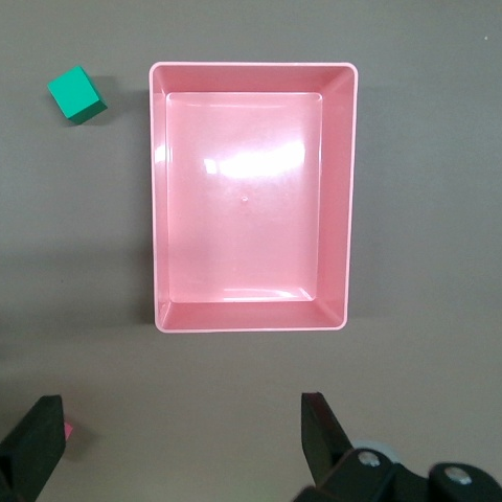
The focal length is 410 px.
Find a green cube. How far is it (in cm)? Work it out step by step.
Location: (76, 94)
Endpoints: (63, 73), (90, 119)
Size in pixels = √((90 - 63)² + (119 - 73)²) = 53 px
Physical size ≈ 6.4 cm
Depth = focal length · physical size / size in pixels = 410 · 6.4 / 53 = 49.5 cm
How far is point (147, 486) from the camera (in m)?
0.643
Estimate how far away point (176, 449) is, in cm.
63.3
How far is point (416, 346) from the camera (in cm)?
61.5
